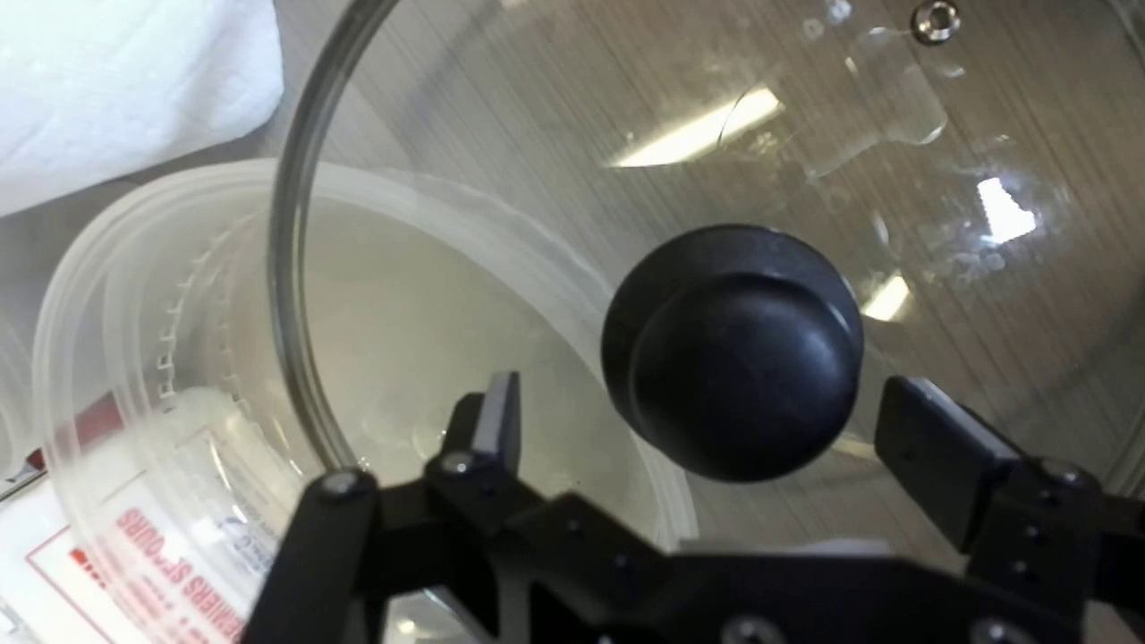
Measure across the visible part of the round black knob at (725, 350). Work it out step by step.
Real size: about 5.9 cm
Opposite edges: (602, 334), (859, 369)
Apparent size = sqrt((859 - 602)^2 + (369 - 334)^2) = 259 px
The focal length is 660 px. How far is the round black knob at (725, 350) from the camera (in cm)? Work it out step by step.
Depth = focal length * real size / apparent size = 660 * 5.9 / 259 = 15.0 cm
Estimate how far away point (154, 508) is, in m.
0.31
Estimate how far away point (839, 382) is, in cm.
14.1
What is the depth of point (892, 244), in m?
0.20
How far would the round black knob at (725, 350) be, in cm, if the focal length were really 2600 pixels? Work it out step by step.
Depth = focal length * real size / apparent size = 2600 * 5.9 / 259 = 59.2 cm
